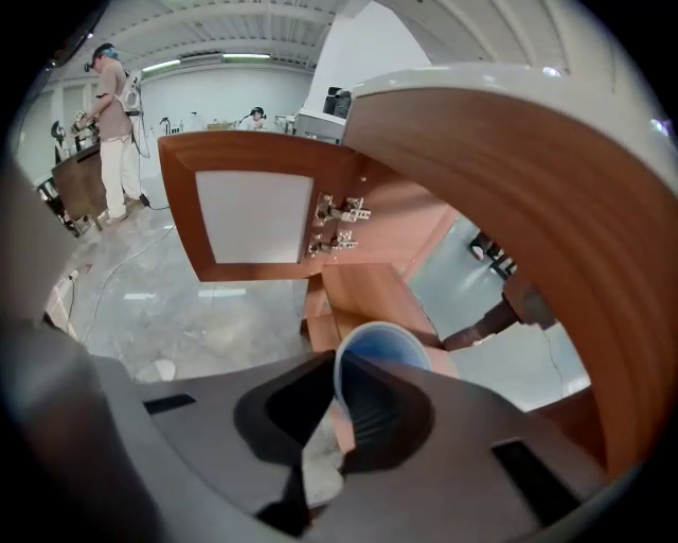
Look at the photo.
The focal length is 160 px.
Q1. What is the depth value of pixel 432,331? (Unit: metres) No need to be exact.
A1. That's 0.33 m.

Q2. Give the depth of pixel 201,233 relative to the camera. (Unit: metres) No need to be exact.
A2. Roughly 0.21 m.

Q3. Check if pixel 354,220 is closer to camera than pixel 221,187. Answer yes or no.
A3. no

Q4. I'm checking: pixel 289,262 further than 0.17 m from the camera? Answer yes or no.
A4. yes

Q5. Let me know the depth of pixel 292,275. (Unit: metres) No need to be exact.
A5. 0.35 m from the camera.

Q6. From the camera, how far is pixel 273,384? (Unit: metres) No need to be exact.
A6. About 0.06 m.

